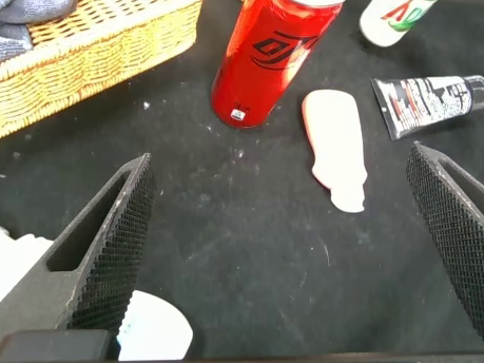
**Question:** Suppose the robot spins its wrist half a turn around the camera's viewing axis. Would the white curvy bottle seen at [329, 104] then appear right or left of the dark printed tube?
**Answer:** Right.

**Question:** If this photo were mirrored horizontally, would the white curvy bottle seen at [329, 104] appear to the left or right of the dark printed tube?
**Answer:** Right.

